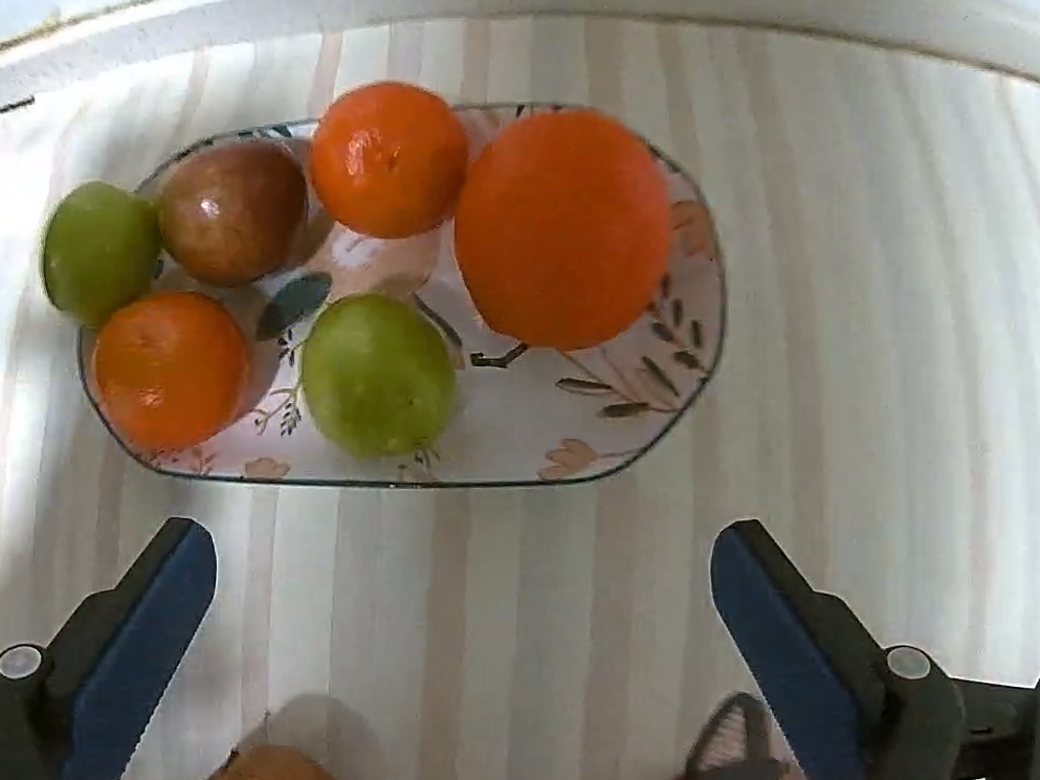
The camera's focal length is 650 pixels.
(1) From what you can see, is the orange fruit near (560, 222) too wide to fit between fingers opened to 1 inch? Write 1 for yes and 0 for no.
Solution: 1
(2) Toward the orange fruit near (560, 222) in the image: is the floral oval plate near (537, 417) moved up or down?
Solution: Up.
